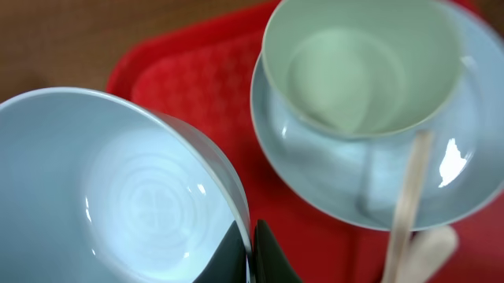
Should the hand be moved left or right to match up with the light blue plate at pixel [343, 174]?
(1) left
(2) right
(2) right
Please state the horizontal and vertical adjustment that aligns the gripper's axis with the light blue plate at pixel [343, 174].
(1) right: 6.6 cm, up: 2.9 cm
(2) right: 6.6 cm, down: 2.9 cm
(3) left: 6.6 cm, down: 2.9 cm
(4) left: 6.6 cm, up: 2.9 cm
(2) right: 6.6 cm, down: 2.9 cm
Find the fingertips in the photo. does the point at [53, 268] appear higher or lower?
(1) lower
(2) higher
(1) lower
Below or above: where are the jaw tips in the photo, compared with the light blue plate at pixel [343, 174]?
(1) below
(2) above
(1) below
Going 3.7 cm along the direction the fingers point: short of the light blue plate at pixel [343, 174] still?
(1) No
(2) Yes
(2) Yes
